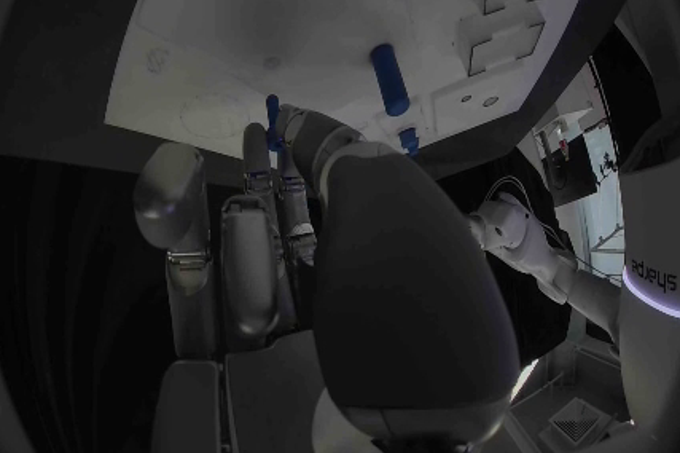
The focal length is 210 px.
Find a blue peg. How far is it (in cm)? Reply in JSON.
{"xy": [389, 78], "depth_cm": 12.0}
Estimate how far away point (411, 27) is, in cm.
11.3
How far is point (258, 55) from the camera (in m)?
0.108
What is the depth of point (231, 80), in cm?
13.4
